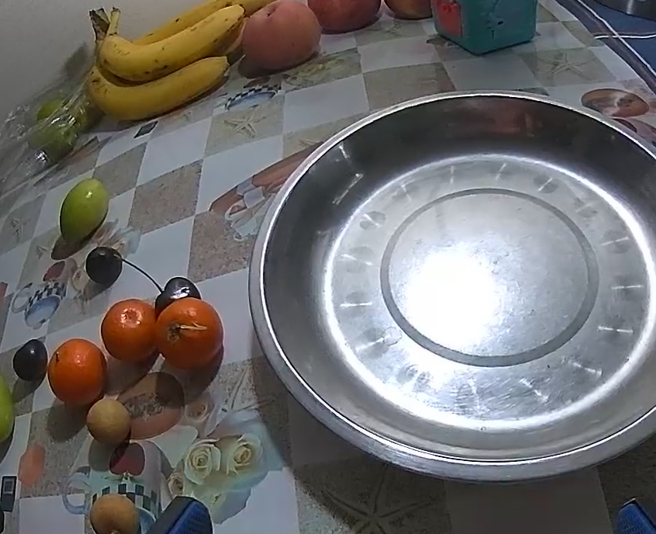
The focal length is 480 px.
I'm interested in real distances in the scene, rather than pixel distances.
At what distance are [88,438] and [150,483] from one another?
61mm

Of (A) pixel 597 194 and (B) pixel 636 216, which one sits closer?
(B) pixel 636 216

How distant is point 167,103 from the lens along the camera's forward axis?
442 mm

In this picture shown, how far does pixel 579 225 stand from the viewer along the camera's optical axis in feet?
0.79

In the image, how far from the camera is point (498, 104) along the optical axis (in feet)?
0.91

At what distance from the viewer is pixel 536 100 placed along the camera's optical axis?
0.27m

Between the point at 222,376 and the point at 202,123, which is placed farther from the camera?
the point at 202,123

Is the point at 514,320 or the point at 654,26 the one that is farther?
the point at 654,26

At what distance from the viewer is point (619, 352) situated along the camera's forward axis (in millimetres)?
190

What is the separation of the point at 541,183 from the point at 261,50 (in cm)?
28.5

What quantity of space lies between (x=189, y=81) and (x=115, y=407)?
0.32 meters

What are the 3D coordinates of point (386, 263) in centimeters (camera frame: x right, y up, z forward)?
(3.2, 0.2, 26.0)

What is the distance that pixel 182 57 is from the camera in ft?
1.39

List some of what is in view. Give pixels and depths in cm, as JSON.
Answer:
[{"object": "steel bowl", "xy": [328, 312], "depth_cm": 24.7}]

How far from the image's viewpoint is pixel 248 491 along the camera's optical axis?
0.20 meters

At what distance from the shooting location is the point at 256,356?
24.9 cm

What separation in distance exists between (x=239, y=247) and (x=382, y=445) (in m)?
0.17

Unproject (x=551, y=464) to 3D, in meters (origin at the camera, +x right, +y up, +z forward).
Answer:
(0.079, -0.069, 0.144)
